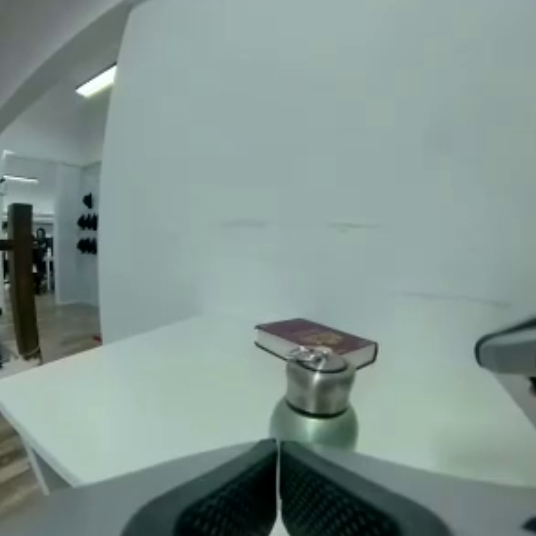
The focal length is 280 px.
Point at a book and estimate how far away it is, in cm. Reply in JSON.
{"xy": [280, 339], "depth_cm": 55.6}
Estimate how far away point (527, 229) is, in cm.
51.0
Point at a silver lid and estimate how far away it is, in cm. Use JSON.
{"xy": [321, 379], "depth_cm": 18.9}
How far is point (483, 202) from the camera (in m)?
0.54
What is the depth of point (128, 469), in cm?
23.6
